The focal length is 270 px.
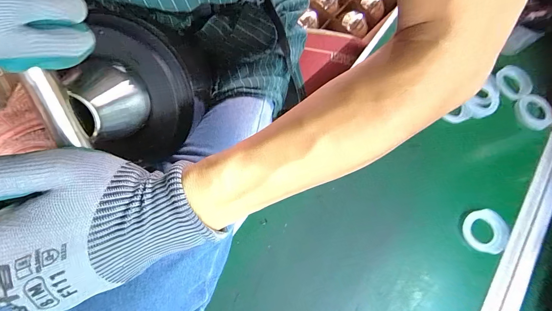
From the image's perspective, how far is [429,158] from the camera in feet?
1.450

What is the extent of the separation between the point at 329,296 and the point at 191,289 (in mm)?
201

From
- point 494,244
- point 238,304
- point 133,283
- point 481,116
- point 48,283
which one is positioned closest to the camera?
point 48,283

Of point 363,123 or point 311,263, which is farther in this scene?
point 311,263

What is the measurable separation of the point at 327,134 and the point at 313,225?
0.249 metres

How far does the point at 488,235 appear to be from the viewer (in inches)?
15.52

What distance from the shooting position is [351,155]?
0.550 feet

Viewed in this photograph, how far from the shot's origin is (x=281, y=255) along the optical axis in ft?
1.194

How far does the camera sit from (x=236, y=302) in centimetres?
34.0

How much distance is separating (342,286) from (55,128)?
352mm

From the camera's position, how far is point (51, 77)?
6.22 inches

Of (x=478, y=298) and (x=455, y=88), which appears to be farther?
(x=478, y=298)

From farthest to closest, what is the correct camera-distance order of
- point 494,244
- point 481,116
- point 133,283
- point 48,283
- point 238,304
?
point 481,116 > point 494,244 > point 238,304 > point 133,283 > point 48,283

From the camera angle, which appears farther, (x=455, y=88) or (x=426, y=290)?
(x=426, y=290)

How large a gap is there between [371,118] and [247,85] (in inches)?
7.64

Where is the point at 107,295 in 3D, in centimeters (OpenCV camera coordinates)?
(-12.7, 10.6, 20.6)

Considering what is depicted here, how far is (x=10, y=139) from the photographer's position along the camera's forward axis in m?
0.248

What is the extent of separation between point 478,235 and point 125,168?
460 mm

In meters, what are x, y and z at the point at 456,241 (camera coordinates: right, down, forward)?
(0.257, 0.122, 0.390)

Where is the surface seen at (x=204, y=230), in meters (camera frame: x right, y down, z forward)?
(-0.045, 0.047, 0.172)

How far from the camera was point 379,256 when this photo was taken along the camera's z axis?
1.234 feet

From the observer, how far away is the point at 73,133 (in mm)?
170

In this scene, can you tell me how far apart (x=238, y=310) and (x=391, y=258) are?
0.706ft
